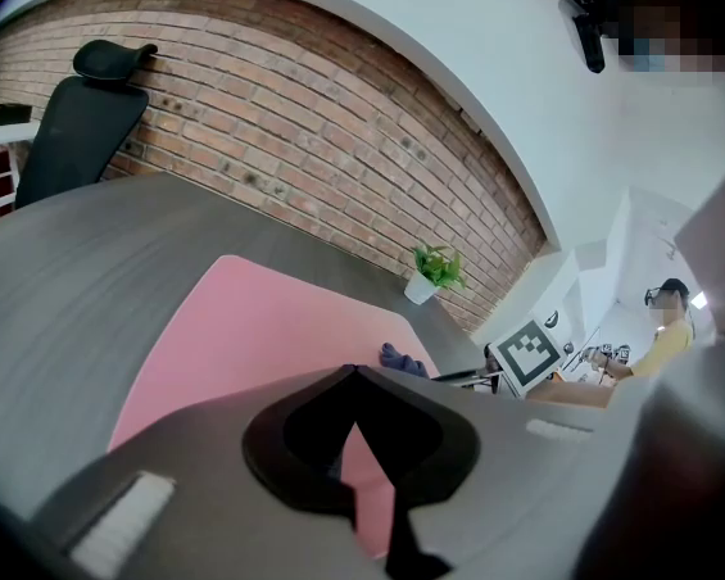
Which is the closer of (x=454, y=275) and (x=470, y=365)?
(x=470, y=365)

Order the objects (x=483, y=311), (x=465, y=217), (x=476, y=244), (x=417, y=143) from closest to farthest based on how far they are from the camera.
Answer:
(x=417, y=143)
(x=465, y=217)
(x=476, y=244)
(x=483, y=311)

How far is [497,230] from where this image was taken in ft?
2.73

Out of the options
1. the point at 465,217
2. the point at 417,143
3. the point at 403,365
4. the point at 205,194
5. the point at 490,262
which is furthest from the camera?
the point at 490,262

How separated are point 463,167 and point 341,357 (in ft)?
2.63

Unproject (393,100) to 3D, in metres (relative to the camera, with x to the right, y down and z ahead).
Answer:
(0.107, -0.602, 0.449)

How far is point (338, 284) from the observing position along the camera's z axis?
460 millimetres

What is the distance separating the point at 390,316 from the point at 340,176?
461 mm

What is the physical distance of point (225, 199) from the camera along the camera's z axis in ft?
1.55

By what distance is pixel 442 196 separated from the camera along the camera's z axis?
2.222 ft

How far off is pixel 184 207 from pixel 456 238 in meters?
0.96

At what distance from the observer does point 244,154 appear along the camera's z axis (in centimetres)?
44.2

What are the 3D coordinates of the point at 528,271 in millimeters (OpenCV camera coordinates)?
(1090, -102, 1052)

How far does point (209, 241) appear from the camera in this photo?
0.29 meters

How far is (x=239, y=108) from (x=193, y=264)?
52.3cm

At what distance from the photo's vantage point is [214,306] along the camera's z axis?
0.21m

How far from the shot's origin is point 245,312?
9.18 inches

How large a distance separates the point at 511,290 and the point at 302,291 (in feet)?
4.42

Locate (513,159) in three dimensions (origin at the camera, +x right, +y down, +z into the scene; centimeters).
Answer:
(59.4, -48.8, 54.0)

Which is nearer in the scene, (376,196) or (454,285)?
(376,196)

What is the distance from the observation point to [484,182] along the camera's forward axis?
0.68 meters

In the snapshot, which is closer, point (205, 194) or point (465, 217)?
point (205, 194)

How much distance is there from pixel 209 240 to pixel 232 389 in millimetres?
286
